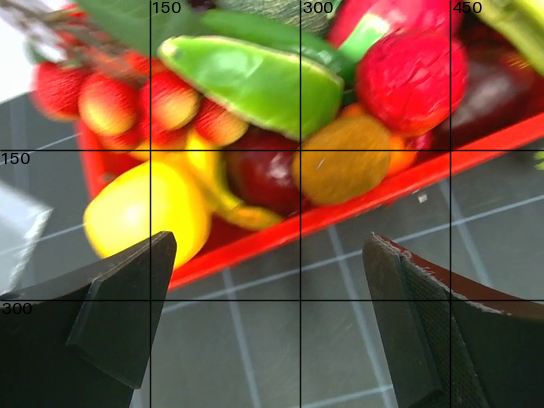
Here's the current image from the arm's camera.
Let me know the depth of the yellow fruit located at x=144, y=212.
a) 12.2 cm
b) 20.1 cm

b)

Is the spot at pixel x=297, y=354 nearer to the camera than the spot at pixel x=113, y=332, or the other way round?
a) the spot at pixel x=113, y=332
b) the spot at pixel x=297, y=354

a)

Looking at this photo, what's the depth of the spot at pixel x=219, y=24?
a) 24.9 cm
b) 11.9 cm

a)

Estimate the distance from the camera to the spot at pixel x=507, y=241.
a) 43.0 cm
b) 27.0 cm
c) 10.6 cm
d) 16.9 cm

b)

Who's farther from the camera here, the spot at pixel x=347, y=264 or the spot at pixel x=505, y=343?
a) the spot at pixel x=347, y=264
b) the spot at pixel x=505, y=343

a)

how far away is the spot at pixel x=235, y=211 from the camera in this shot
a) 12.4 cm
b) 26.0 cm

b)

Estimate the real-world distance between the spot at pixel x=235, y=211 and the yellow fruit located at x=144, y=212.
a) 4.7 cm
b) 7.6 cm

b)

